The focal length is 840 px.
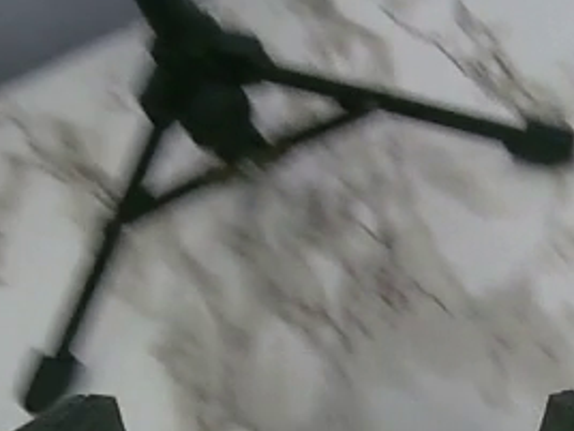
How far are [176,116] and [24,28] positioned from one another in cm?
21.0

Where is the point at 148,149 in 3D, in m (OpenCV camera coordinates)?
(-0.043, -0.021, 0.277)

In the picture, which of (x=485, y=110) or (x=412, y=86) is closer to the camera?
(x=485, y=110)

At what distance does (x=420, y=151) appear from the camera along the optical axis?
304mm

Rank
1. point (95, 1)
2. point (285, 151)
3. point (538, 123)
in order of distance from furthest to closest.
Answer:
1. point (95, 1)
2. point (285, 151)
3. point (538, 123)

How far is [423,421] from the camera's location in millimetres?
238

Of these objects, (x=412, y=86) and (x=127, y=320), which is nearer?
(x=127, y=320)

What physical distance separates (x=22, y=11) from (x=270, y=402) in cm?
26.8

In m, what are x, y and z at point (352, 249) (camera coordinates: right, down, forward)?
(0.023, 0.012, 0.286)

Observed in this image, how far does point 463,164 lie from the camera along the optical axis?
0.293m

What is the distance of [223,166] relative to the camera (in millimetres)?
300

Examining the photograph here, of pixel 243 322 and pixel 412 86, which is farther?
pixel 412 86

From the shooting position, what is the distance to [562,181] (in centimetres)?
27.5

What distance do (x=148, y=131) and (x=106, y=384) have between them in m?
0.085

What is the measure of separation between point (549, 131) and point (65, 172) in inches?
7.83

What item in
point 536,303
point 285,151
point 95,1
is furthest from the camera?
point 95,1

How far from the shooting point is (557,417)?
0.438 ft

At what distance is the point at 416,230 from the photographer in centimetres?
28.2

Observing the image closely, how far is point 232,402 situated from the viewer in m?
0.265

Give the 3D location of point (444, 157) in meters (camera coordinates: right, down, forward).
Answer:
(0.056, -0.020, 0.298)

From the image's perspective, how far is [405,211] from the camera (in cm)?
28.9

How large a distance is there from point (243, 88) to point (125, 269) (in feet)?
0.292

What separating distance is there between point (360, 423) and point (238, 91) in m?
0.107
